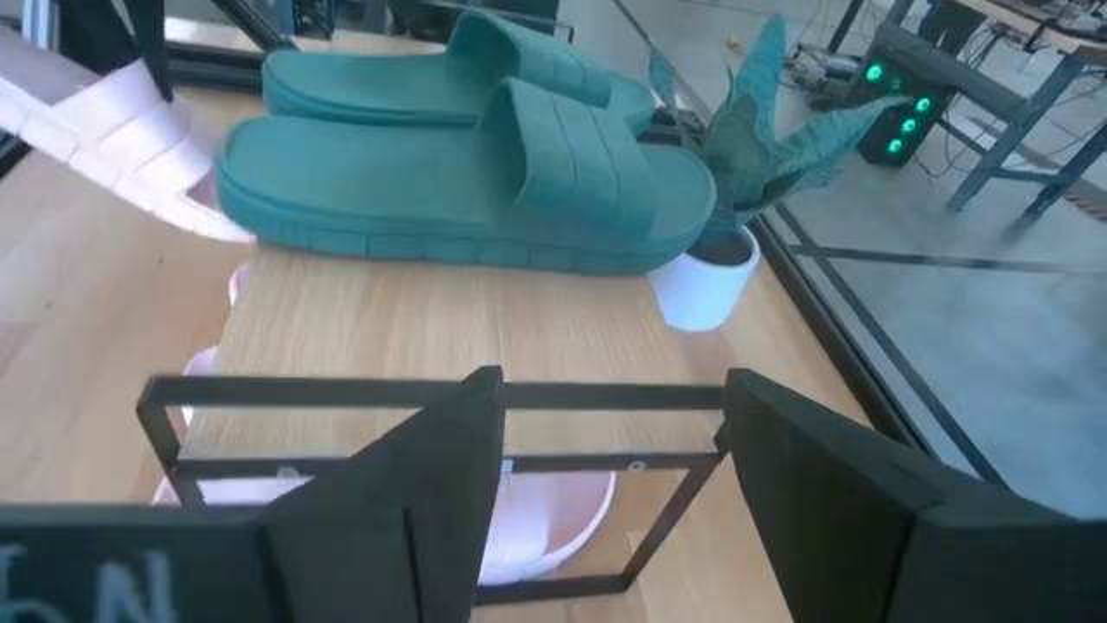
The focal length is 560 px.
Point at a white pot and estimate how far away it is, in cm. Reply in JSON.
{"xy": [697, 286], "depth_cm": 46.8}
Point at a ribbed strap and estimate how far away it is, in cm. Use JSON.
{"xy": [585, 173], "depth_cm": 25.6}
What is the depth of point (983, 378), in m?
1.934
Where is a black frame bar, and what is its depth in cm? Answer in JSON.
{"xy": [282, 391], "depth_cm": 16.8}
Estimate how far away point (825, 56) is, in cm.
365.4
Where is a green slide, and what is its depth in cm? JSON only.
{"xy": [528, 191], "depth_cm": 24.5}
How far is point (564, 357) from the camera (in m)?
0.251
